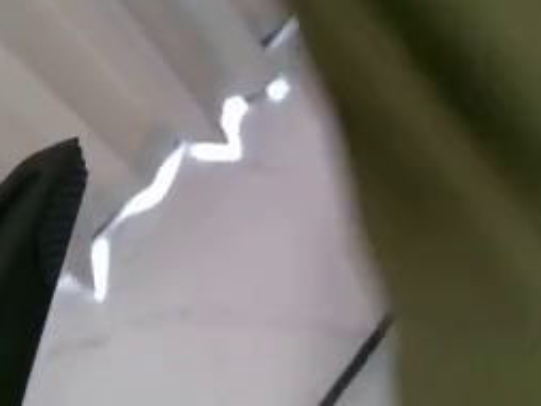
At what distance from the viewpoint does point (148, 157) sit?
1.491 m

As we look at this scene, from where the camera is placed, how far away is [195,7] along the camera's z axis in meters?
1.353

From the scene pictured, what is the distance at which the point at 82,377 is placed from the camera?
52.50 inches

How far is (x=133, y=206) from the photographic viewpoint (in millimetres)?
1509

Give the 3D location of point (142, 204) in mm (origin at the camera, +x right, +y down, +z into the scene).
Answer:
(-272, 2, 1511)

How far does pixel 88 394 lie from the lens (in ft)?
4.282

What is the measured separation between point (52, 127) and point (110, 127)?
12.4 cm

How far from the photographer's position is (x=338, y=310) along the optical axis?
1.185 m

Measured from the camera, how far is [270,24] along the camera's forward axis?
1.560 metres

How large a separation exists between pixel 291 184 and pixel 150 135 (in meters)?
0.327

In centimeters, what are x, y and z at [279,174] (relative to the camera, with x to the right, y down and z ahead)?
(2.0, -5.8, 140.8)

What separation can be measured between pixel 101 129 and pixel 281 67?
0.433 metres

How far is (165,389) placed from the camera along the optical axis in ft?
4.077

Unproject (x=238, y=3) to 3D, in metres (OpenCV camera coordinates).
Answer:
(-0.062, -0.404, 1.397)

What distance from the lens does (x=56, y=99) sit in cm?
128.4
